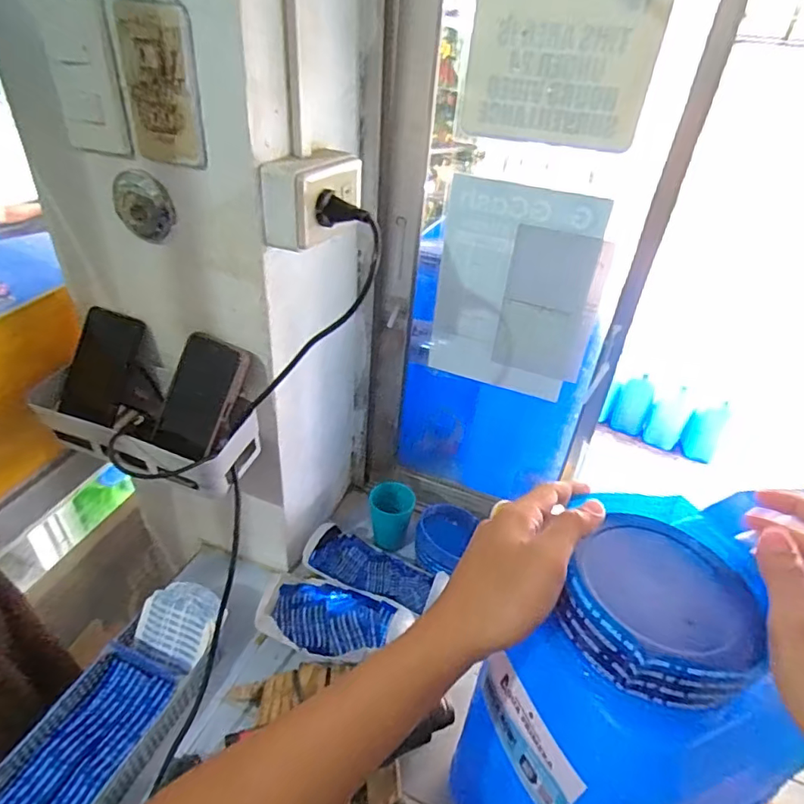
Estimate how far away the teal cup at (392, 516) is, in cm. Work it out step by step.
Edges: (392, 481), (392, 551)
Physical span ≈ 11.5 cm
Apparent span = 551 - 481 = 70 px
Focal length ≈ 520 px
Depth = focal length × physical span / apparent span = 520 × 11.5 / 70 = 85.4 cm
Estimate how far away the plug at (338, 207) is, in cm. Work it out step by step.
Edges: (319, 193), (369, 222)
Physical span ≈ 5.6 cm
Apparent span = √((369 - 319)² + (222 - 193)²) = 58 px
Depth = focal length × physical span / apparent span = 520 × 5.6 / 58 = 50.2 cm
